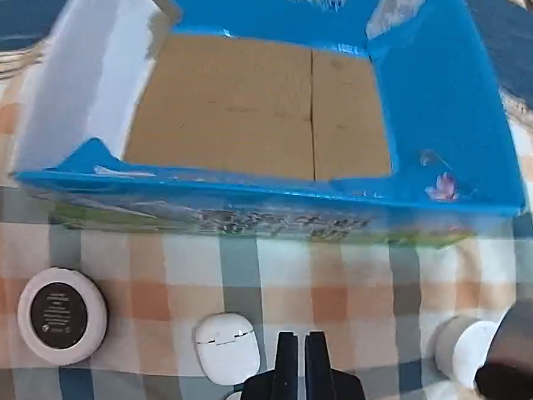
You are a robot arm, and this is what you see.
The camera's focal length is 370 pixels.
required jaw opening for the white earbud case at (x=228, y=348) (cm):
4.6
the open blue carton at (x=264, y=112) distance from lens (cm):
31.5
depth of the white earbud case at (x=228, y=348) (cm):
26.3
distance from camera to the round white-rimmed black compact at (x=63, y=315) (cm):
22.4
